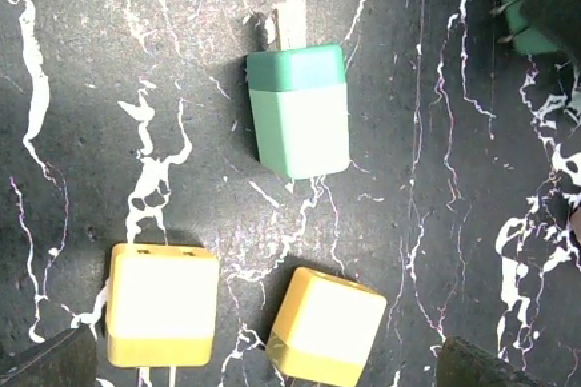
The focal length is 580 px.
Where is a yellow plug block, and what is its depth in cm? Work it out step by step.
Location: (161, 312)
Edge pixels: (157, 366), (165, 246)
Apparent span = sqrt((165 - 157)**2 + (366 - 246)**2) = 120 px
Real span ~ 4.7 cm
Depth = focal length * real span / apparent span = 580 * 4.7 / 120 = 22.7 cm
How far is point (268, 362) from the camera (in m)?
0.275
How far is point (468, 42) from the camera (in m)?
0.262
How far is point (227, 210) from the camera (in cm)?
24.7
